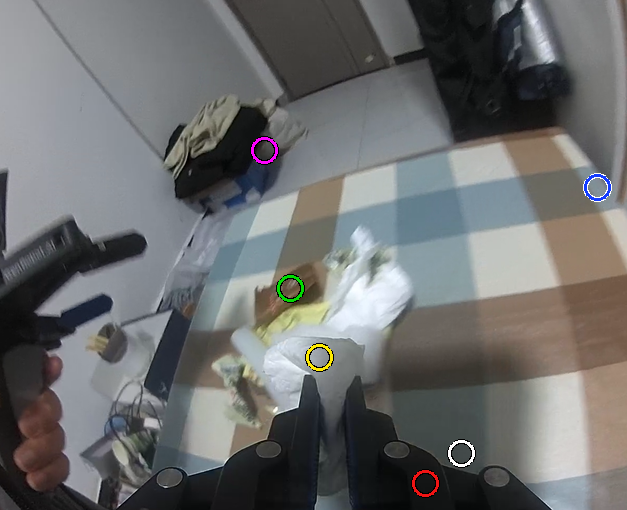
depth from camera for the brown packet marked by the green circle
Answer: The brown packet marked by the green circle sits about 0.280m away.
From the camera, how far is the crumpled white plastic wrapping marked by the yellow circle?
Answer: I'd estimate 0.114m.
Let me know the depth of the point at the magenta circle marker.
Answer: The point at the magenta circle marker sits about 1.557m away.
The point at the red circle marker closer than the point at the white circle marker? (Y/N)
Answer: Y.
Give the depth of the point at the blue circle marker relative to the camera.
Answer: Looks like 0.202m.
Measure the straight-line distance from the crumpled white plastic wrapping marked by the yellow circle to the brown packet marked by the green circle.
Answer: roughly 0.168m
